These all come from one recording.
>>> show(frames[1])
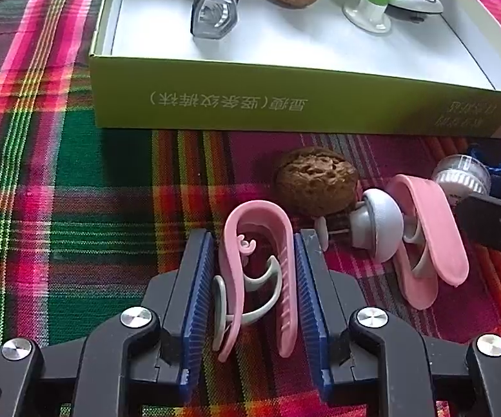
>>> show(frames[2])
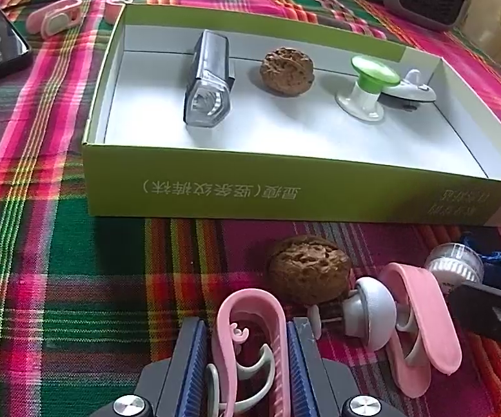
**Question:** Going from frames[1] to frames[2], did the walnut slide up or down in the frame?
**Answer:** Down

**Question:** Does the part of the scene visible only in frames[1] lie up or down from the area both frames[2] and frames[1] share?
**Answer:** Down

